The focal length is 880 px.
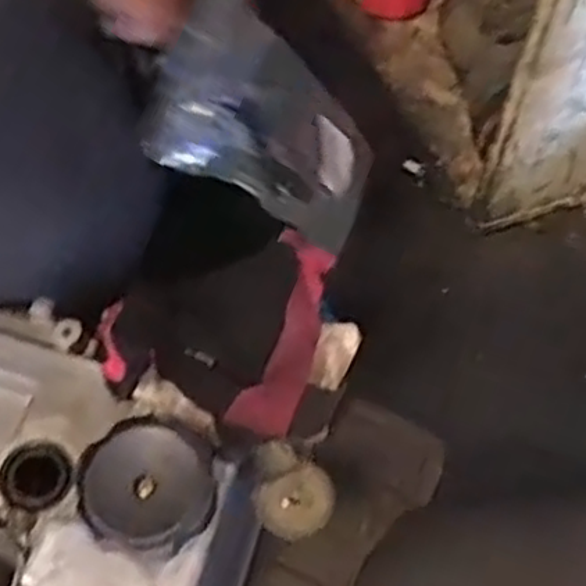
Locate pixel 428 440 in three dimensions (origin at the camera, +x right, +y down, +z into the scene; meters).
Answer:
(0.083, 0.090, 0.560)

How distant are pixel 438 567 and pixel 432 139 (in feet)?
1.963

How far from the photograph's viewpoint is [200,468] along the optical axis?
418 millimetres

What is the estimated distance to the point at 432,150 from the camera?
3.182 ft

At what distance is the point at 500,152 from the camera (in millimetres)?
826

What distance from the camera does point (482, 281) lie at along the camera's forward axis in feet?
3.077

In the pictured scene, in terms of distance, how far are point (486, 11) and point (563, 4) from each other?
0.727ft

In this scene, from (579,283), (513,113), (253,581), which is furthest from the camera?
(579,283)

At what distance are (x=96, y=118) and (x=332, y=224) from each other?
0.197m

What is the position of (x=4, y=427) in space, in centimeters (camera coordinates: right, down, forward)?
(-17.7, 8.2, 53.9)

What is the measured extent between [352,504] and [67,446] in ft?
0.576

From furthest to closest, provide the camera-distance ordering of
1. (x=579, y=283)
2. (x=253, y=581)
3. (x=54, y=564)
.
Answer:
(x=579, y=283)
(x=253, y=581)
(x=54, y=564)

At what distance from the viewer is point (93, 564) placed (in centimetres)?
42.3

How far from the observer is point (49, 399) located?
51.8 cm

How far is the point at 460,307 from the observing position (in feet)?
3.100

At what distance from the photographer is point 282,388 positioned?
0.518 metres

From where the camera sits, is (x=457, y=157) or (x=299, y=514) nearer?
(x=299, y=514)

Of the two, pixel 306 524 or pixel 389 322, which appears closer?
pixel 306 524

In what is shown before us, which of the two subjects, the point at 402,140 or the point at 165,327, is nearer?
the point at 165,327

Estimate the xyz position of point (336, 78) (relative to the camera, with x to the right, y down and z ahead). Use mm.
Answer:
(48, -235, 955)

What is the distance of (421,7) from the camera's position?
1.031 metres

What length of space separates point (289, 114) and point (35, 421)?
0.294m

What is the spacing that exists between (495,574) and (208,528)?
150 mm
